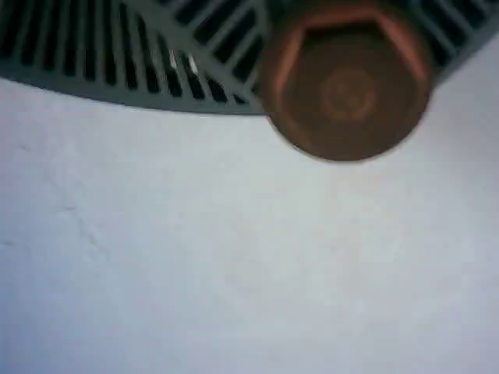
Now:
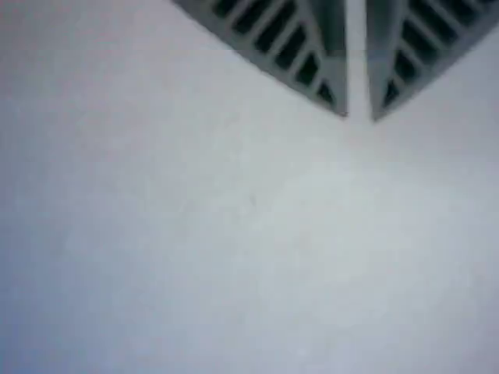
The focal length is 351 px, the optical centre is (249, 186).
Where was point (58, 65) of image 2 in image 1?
out of view
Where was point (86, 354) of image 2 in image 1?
out of view
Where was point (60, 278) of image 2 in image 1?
out of view
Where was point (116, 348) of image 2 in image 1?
out of view
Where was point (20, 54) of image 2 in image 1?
out of view
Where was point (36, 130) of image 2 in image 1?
out of view
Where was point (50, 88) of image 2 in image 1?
out of view
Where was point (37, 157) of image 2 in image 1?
out of view
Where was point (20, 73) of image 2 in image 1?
out of view
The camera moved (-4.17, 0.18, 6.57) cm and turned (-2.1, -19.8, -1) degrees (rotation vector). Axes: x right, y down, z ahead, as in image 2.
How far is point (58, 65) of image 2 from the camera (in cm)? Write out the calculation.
In image 1: out of view, so can't triangulate
Depth ≈ 17.7 cm
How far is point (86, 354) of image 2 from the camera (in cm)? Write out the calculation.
In image 1: out of view, so can't triangulate
Depth ≈ 14.9 cm
